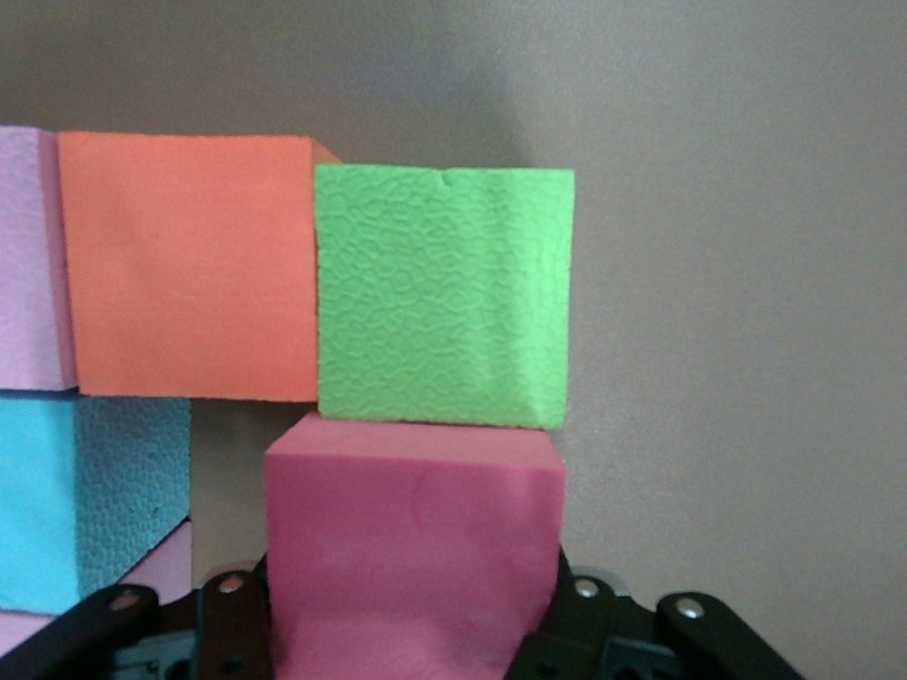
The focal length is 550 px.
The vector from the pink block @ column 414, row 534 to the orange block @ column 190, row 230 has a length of 8 cm.
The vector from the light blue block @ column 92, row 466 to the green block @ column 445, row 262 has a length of 11 cm.
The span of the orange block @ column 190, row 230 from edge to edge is 6 cm.
